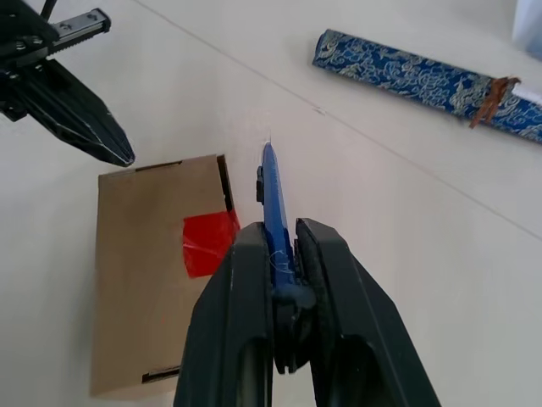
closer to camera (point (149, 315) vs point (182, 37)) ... point (149, 315)
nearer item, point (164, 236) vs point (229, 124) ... point (164, 236)
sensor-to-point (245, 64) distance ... 39.7 centimetres
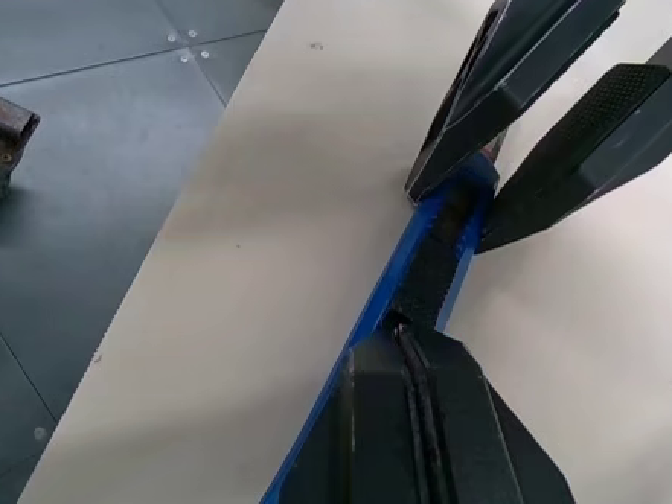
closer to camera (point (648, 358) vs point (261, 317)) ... point (261, 317)
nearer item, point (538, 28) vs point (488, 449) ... point (488, 449)
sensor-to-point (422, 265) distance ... 11.6 centimetres
